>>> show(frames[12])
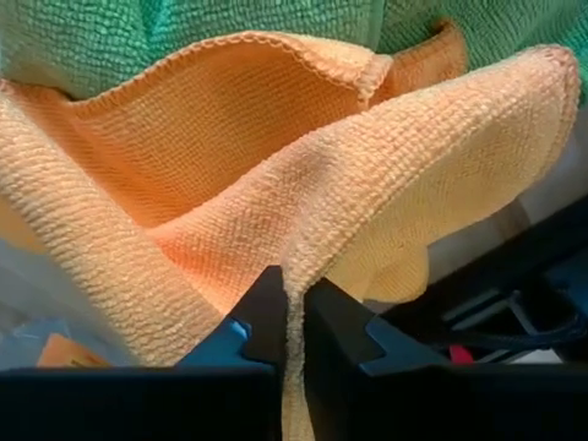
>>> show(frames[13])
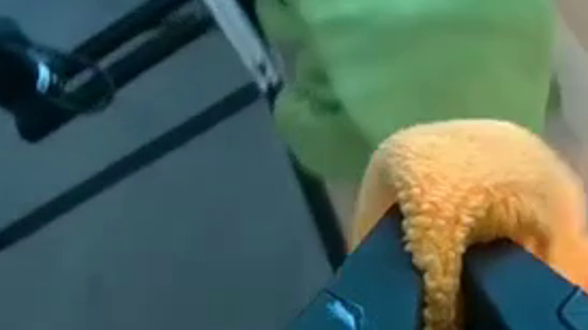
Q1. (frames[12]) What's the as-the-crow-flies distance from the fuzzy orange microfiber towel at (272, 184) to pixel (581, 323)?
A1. 0.178 m

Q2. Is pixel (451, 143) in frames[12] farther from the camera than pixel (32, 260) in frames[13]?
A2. Nope

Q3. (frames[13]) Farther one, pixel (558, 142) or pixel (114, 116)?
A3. Pixel (114, 116)

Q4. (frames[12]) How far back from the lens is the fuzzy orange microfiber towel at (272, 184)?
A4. 0.109 m

